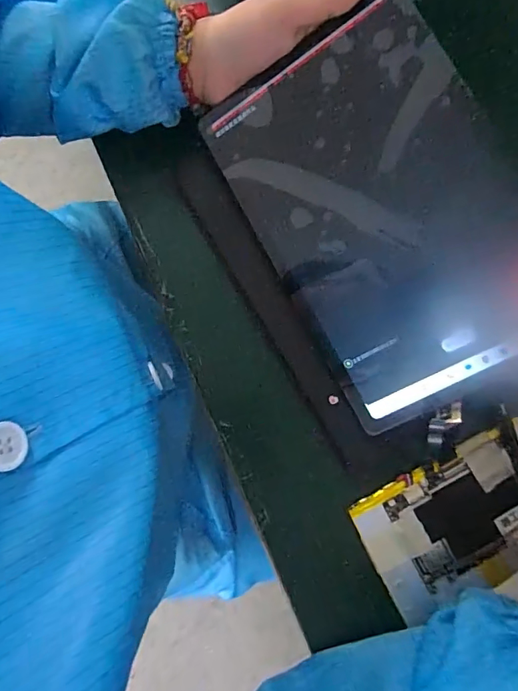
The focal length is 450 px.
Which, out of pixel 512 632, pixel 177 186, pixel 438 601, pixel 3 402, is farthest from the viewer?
pixel 177 186

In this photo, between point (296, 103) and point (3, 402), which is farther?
point (296, 103)

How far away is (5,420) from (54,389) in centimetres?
2.5

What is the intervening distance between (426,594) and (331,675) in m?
0.072

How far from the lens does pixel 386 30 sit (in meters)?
0.257

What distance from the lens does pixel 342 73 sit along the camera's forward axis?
27.0cm

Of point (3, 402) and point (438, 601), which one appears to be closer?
point (3, 402)

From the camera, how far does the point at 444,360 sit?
0.891ft

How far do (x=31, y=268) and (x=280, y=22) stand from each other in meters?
0.203

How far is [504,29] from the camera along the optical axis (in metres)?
0.365

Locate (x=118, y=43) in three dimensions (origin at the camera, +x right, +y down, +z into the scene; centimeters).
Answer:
(-8.8, -19.0, 26.4)

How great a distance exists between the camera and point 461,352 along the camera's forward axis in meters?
0.267

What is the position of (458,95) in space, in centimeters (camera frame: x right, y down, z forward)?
(11.6, -14.6, 25.0)

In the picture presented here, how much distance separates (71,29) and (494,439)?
0.377 meters

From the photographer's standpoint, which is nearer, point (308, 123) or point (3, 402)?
point (3, 402)

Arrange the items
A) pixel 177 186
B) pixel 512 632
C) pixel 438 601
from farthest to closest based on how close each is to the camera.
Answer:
1. pixel 177 186
2. pixel 438 601
3. pixel 512 632

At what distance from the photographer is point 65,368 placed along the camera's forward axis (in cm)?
22.0

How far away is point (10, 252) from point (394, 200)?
0.717 ft

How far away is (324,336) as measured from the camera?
294mm

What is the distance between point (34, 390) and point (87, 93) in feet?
0.641

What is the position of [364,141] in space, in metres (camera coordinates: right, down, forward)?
(0.066, -0.128, 0.271)

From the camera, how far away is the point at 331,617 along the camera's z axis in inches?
11.56

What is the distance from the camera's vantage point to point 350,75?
0.879 ft
